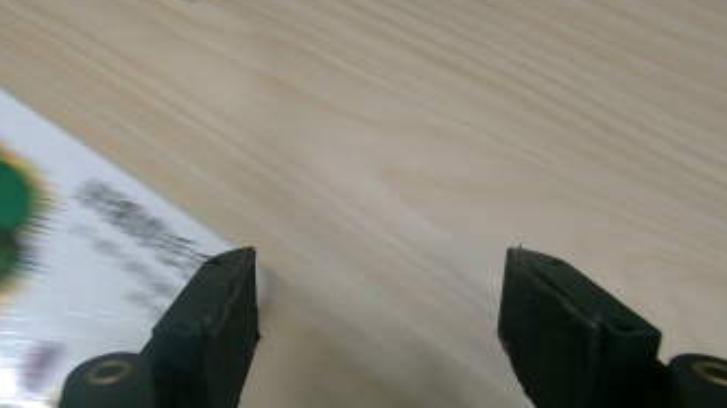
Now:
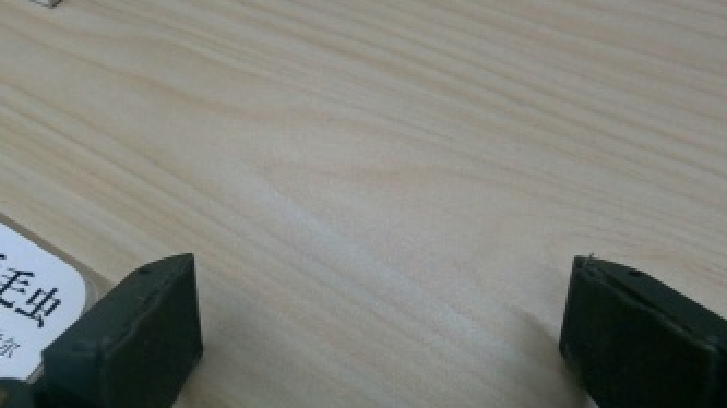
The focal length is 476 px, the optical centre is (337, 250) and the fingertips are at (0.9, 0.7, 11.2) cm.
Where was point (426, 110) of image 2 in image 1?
[522, 129]
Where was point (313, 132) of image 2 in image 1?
[425, 142]
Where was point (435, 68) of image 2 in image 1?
[531, 89]
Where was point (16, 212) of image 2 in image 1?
[178, 197]
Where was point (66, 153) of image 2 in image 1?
[211, 146]
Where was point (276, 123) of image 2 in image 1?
[394, 132]
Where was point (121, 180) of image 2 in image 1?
[263, 175]
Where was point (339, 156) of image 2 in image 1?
[447, 167]
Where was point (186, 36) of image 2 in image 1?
[311, 39]
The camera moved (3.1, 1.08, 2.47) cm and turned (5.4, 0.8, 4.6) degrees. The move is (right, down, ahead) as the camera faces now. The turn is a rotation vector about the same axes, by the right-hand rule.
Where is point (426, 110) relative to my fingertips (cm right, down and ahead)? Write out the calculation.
Same point in image 1: (522, 129)
Lens distortion: small
Without the rotation = (522, 129) rotated by (-5.4, -0.8, -4.6) degrees = (502, 163)
Shift in x = 502 - 426 = 76 px
Pixels from centre = 502 - 337 = 165 px
Depth = (focal length * move right - pixels from centre * move ahead) / shift = (476 * 3.1 - 165 * 2.47) / 76 = (1475.6 - 407.55) / 76 = 1068.05 / 76 = 14.1 cm
Right of the camera = (x - centre x) * depth / focal length = (426 - 337) * 14.1 / 476 = 2.6 cm
Down from the camera = (y - centre y) * depth / focal length = (110 - 250) * 14.1 / 476 = -4.1 cm
From the fingertips = (right, down, depth) - fingertips = (2.6, -4.1, 14.1) - (0.9, 0.7, 11.2) = (1.7, -4.8, 2.9) cm
Between the fingers? no
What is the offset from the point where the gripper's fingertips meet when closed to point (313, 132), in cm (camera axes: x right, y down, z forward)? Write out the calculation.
Same point in image 1: (425, 142)
Lens distortion: small
Without the rotation = (425, 142) rotated by (-5.4, -0.8, -4.6) degrees = (410, 182)
Shift in x = 410 - 313 = 97 px
Pixels from centre = 410 - 337 = 73 px
Depth = (focal length * move right - pixels from centre * move ahead) / shift = (476 * 3.1 - 73 * 2.47) / 97 = (1475.6 - 180.31) / 97 = 1295.29 / 97 = 13.4 cm
Right of the camera = (x - centre x) * depth / focal length = (313 - 337) * 13.4 / 476 = -0.7 cm
Down from the camera = (y - centre y) * depth / focal length = (132 - 250) * 13.4 / 476 = -3.3 cm
From the fingertips = (right, down, depth) - fingertips = (-0.7, -3.3, 13.4) - (0.9, 0.7, 11.2) = (-1.6, -4.0, 2.2) cm
Between the fingers? no
